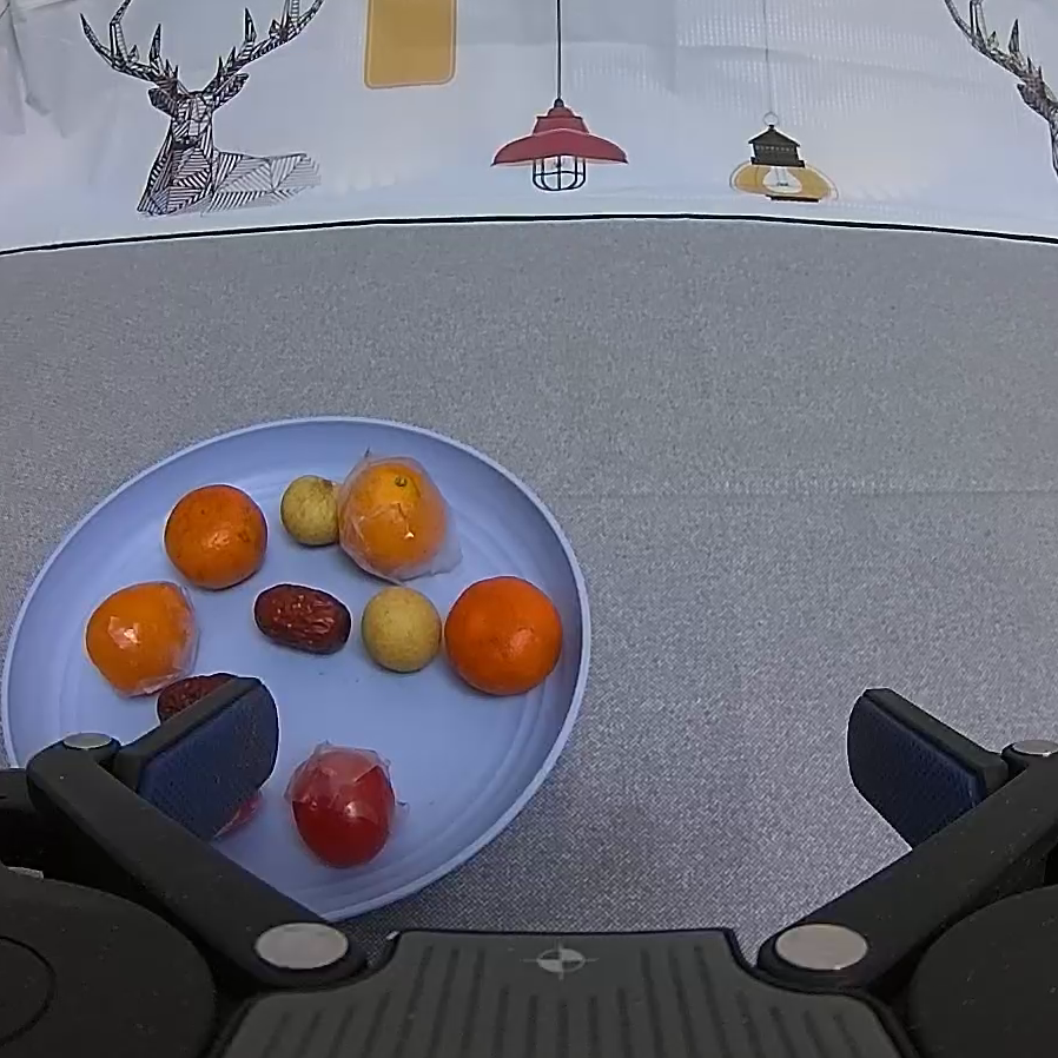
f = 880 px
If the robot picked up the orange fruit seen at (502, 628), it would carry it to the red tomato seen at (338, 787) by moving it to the left in the frame.
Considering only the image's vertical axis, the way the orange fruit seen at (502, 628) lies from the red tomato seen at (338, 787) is up.
